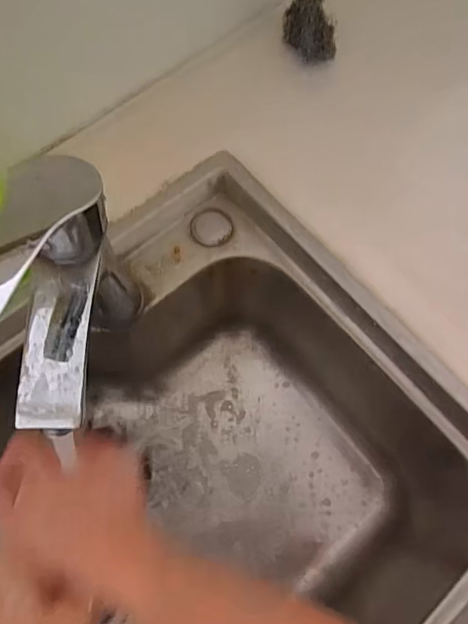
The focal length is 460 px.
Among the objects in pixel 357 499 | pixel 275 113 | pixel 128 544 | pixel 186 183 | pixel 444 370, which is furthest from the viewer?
pixel 357 499

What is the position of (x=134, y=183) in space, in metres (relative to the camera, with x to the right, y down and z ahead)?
(-0.097, -0.126, 0.450)

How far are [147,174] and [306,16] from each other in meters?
0.23

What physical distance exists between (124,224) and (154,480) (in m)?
0.30

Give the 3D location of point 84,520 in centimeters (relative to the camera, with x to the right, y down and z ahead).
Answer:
(-9.5, 13.3, 29.7)

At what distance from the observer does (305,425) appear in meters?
0.57

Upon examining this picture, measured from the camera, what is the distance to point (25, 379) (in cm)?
26.3

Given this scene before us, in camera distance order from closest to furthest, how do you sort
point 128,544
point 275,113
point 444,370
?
point 128,544 < point 444,370 < point 275,113

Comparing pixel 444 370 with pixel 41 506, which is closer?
pixel 41 506

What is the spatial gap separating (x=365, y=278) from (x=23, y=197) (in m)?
0.28

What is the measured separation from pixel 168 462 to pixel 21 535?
26.1 centimetres

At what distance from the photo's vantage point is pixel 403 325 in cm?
39.8

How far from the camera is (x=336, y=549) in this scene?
20.34 inches

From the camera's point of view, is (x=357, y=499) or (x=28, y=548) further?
(x=357, y=499)

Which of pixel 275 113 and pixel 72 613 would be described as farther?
pixel 275 113

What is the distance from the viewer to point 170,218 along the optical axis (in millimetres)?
439

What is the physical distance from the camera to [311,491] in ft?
1.78

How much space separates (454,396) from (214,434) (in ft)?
0.93

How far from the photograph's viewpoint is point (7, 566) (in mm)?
306

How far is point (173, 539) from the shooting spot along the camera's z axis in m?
0.53

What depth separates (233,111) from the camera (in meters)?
0.47

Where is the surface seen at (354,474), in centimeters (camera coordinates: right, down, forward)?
(14.0, 18.8, 54.3)

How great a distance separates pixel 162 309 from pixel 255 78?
0.28 meters
